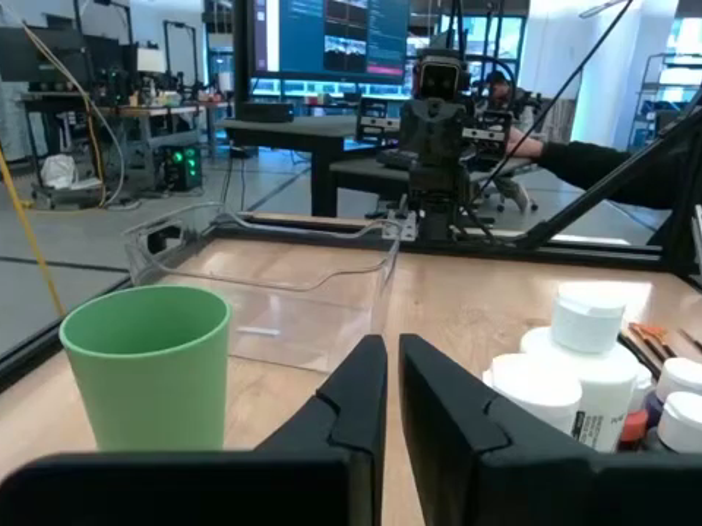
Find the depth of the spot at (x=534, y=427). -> Maybe 6.4 centimeters.
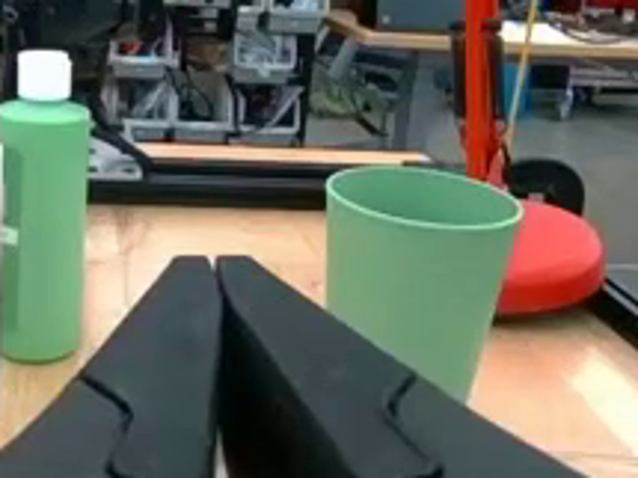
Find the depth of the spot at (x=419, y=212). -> Maybe 48.6 centimeters.
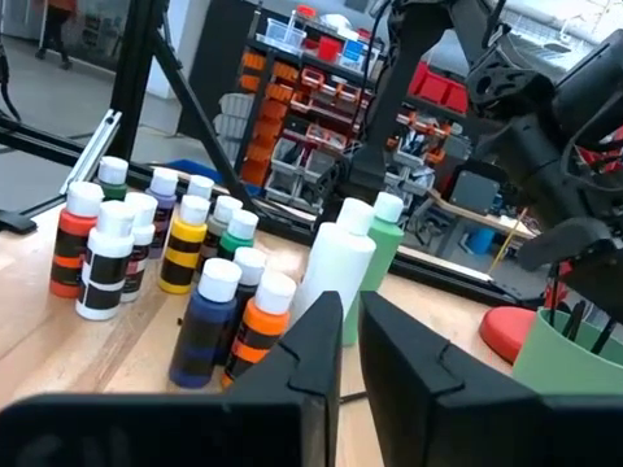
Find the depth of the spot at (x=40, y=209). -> Maybe 49.6 centimeters.
